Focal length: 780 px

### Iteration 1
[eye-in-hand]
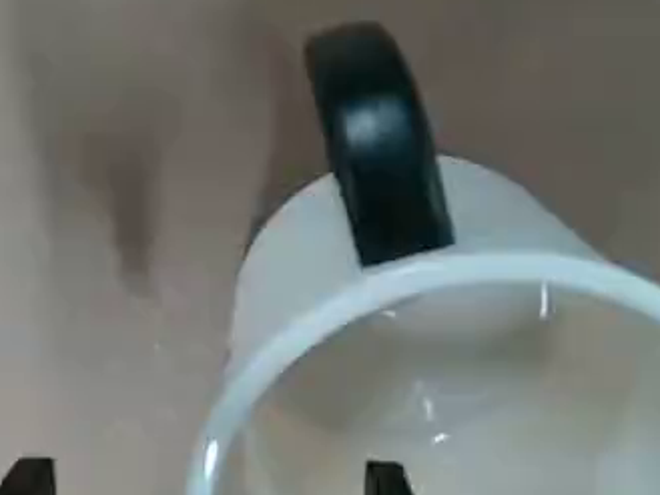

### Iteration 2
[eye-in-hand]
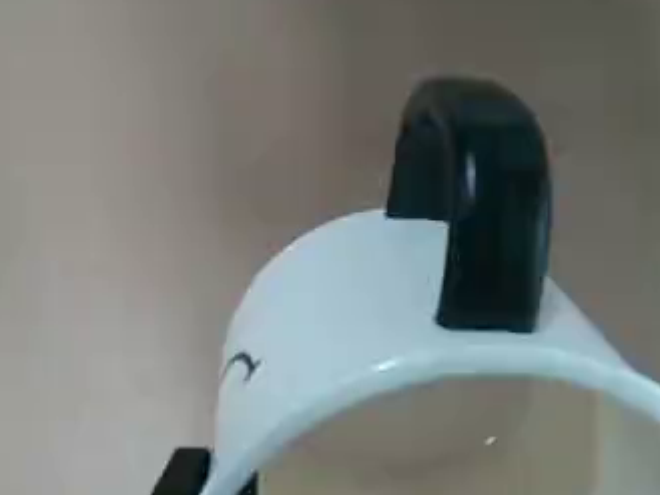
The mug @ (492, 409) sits 8 inches from the camera.
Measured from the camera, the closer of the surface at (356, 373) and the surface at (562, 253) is the surface at (356, 373).
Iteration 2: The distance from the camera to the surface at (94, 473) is 14 inches.
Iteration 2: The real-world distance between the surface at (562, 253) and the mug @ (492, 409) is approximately 7 inches.
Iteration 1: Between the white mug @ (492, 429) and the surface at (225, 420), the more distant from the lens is the white mug @ (492, 429).
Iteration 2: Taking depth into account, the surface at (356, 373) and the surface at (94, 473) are 11 inches apart.
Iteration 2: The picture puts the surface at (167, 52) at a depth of 14 inches.
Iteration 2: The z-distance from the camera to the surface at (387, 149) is 14 inches.
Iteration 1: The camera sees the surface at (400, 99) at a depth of 5 inches.
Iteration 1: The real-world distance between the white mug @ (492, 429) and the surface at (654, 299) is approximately 4 inches.
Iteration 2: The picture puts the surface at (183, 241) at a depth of 14 inches.
